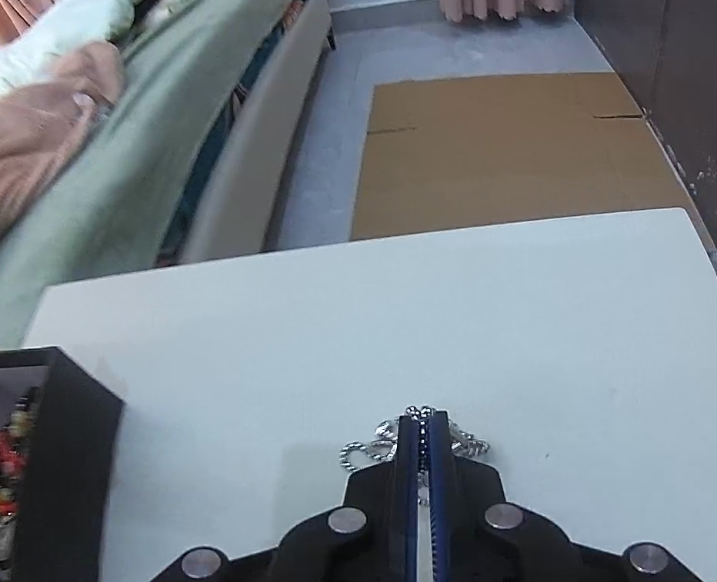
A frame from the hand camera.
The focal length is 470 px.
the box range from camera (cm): 17.7
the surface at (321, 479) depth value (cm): 18.9
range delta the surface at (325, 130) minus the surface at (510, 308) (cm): 95.5
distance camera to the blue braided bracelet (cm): Not found
